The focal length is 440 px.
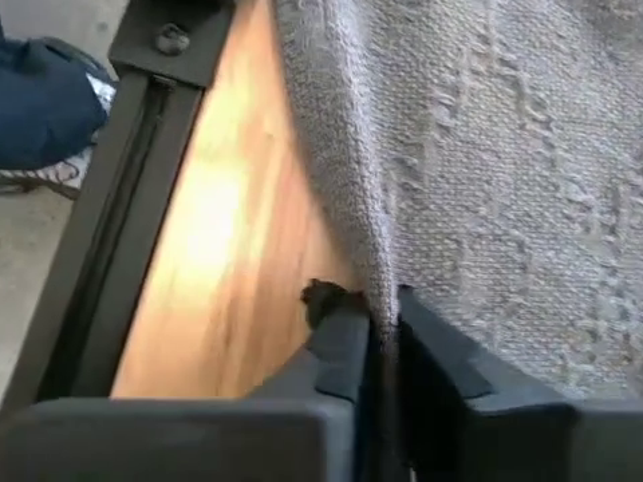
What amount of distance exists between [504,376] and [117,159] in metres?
0.090

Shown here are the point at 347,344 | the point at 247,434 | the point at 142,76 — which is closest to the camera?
the point at 247,434

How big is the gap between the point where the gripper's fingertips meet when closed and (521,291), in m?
0.037

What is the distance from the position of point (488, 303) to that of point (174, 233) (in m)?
0.079

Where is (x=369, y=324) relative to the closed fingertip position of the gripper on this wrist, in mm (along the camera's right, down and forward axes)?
(-8, -3, -24)

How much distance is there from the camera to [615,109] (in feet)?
0.426

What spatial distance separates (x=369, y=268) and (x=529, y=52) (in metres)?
0.087

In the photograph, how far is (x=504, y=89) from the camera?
0.124 m

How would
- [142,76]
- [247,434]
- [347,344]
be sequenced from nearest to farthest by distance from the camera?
[247,434], [347,344], [142,76]

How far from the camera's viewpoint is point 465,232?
0.370 ft

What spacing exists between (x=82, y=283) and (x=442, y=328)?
0.248ft

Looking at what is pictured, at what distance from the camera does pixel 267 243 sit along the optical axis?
0.331 feet

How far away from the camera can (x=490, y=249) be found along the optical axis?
11.3 centimetres

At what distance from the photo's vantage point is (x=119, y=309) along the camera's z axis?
0.095 m

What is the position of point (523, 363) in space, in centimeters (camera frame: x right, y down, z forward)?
(5.2, 3.2, 10.9)

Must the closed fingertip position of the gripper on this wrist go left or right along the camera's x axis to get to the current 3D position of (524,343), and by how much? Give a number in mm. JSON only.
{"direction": "right", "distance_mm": 36}

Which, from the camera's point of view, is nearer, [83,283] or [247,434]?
[247,434]

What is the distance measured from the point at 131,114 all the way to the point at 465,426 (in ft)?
0.307

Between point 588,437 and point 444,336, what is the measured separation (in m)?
0.044

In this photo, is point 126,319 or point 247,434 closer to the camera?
point 247,434

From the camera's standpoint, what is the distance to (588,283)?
11.6 centimetres

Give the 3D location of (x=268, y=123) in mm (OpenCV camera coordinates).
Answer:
(-13, -28, 106)

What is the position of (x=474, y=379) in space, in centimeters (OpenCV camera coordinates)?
(2.3, 2.0, 6.2)

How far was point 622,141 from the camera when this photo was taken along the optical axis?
0.128m

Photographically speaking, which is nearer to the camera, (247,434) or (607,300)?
(247,434)

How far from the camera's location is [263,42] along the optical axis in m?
0.109
